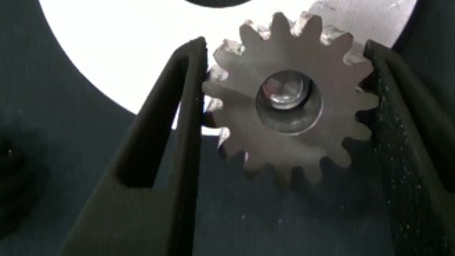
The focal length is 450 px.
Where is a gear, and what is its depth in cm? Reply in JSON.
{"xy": [288, 101], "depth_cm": 11.9}
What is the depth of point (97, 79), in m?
0.16
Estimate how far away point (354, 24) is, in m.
0.15
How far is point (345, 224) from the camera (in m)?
0.16
